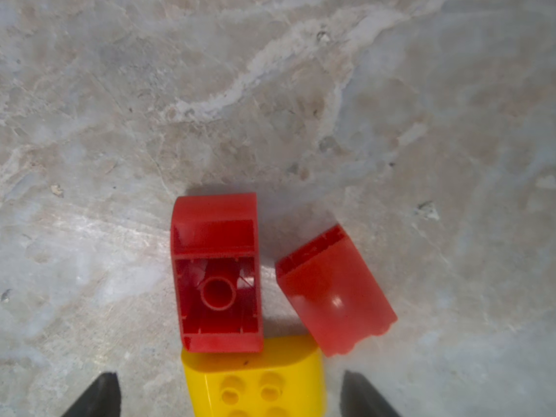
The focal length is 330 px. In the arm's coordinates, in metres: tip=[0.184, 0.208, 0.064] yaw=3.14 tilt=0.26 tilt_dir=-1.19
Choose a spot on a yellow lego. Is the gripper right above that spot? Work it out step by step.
Yellow lego: pixel (256, 394)
Spot straight below the gripper: (236, 330)
Error right in the picture ≈ 0.008 m
Error up in the picture ≈ -0.029 m
Picture right, in the arm's axes = (cos(yaw), sin(yaw)) = (cos(3.14), sin(3.14)) = (-1.000, 0.002)
Picture up, in the arm's axes = (-sin(yaw), cos(yaw)) = (-0.002, -1.000)
Move = error right · picture right + error up · picture up = 0.008 · (-1.000, 0.002) + (-0.029) · (-0.002, -1.000) = (-0.008, 0.029) m
Target = tip + move = (0.184, 0.208) + (-0.008, 0.029) = (0.176, 0.237) m
Distance to move = √((-0.008)² + 0.029²) = 0.030 m
Lined up (within 0.02 m)? 0.030 ≥ 0.02, so no
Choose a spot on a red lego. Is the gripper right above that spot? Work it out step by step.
Red lego: pixel (214, 223)
Spot straight below the gripper: (236, 330)
Error right in the picture ≈ -0.008 m
Error up in the picture ≈ 0.038 m
Picture right, in the arm's axes = (cos(yaw), sin(yaw)) = (cos(3.14), sin(3.14)) = (-1.000, 0.002)
Picture up, in the arm's axes = (-sin(yaw), cos(yaw)) = (-0.002, -1.000)
Move = error right · picture right + error up · picture up = -0.008 · (-1.000, 0.002) + 0.038 · (-0.002, -1.000) = (0.008, -0.038) m
Target = tip + move = (0.184, 0.208) + (0.008, -0.038) = (0.192, 0.170) m
Distance to move = √(0.008² + (-0.038)²) = 0.039 m
Lined up (within 0.02 m)? 0.039 ≥ 0.02, so no
